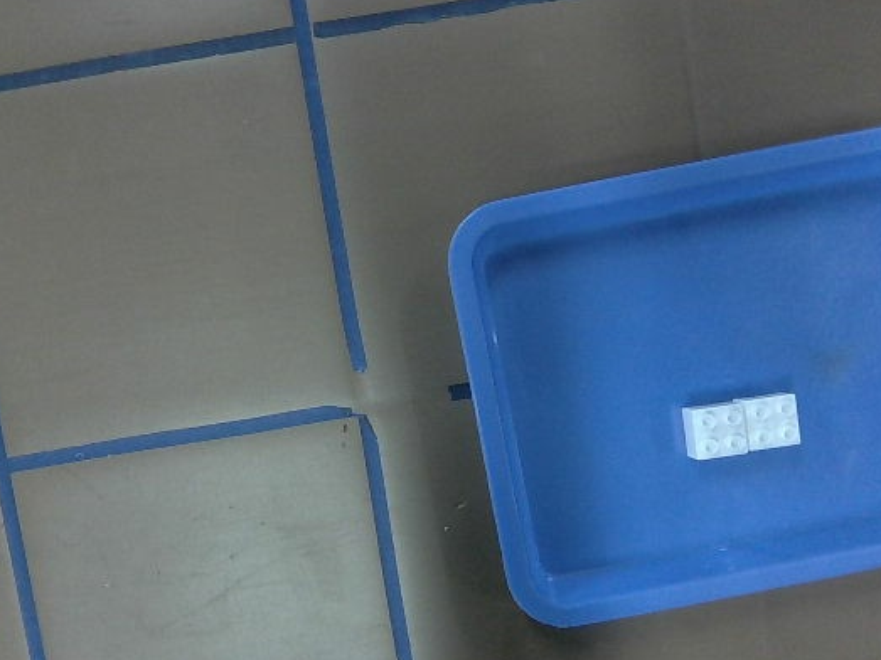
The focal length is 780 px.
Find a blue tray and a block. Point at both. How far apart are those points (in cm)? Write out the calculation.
Blue tray: pixel (624, 302), depth ≈ 50.6 cm
Block: pixel (716, 433), depth ≈ 49.2 cm
Gap across the image ≈ 10.1 cm
Depth gap = 50.6 - 49.2 = 1.4 cm
Distance = √(gap across the image² + depth gap²) = √(10.1² + 1.4²) = 10.2 cm
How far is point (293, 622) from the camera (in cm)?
52.0
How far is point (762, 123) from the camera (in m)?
0.501
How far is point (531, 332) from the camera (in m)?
0.507
